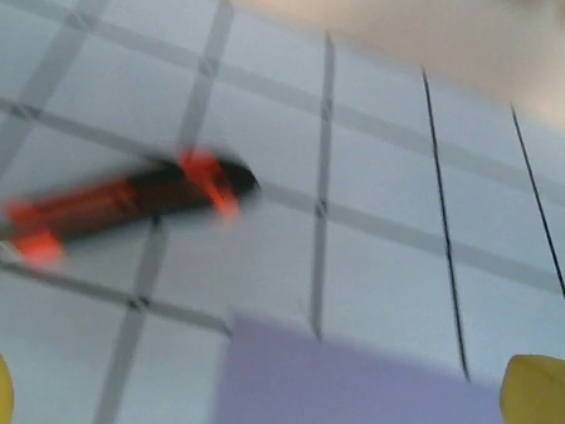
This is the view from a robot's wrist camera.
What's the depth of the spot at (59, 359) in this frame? 0.226 m
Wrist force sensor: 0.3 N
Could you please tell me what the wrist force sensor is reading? 0.3 N
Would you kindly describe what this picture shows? A blurry black and red-orange tool and a flat lavender item are on a pale surface with a grid of grey and dark lines, with yellow gripper tips at the lower edges.
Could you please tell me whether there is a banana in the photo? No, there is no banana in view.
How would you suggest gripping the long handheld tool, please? Gently, around the middle of its body.
